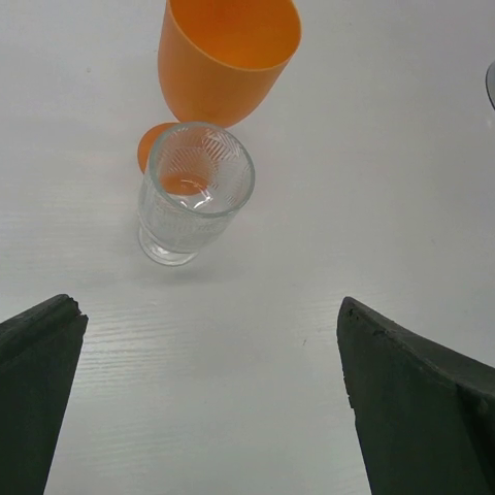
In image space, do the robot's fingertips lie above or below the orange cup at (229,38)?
below
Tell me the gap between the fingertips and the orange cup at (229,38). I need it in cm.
22.3
